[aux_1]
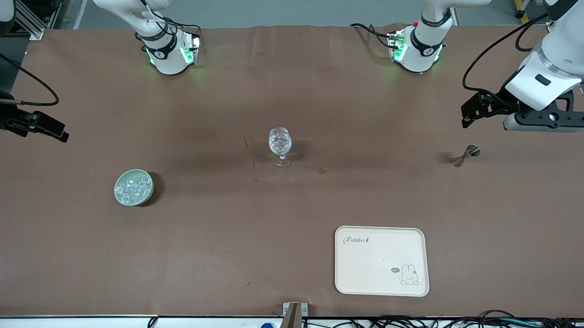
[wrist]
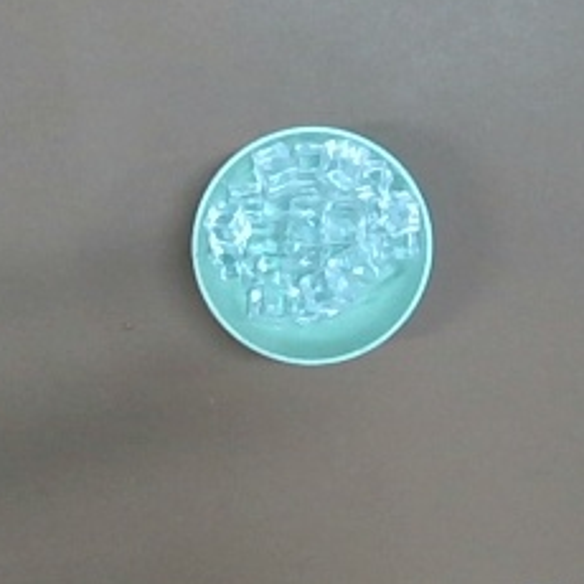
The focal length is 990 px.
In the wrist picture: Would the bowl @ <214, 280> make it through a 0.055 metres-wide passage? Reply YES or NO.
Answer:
NO
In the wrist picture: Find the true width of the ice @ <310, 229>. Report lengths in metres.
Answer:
~0.108 metres
